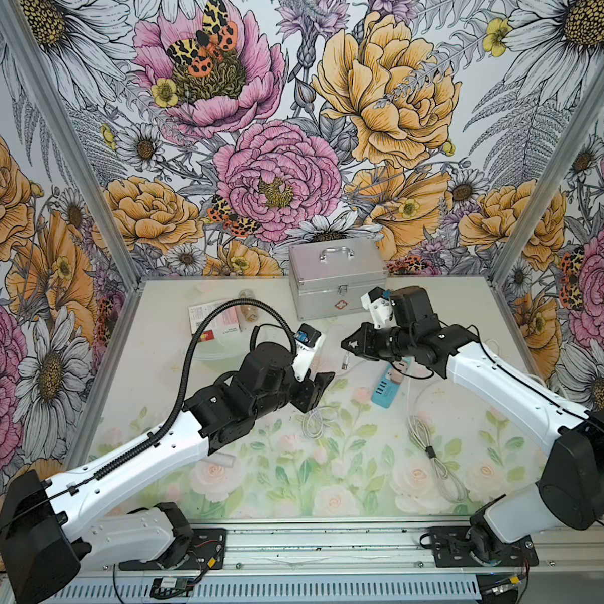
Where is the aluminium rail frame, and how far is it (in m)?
(302, 564), 0.743 m
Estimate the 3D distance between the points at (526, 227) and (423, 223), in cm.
29.1
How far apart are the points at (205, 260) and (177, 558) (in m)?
0.820
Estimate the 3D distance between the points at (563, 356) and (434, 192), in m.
0.539
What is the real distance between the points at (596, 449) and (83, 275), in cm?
111.2
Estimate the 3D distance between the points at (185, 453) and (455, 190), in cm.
94.2
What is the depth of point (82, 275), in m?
0.997
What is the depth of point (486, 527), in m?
0.658
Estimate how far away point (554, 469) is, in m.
0.451
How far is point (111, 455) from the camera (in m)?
0.463
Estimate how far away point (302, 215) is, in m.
1.094
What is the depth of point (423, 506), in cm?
80.9
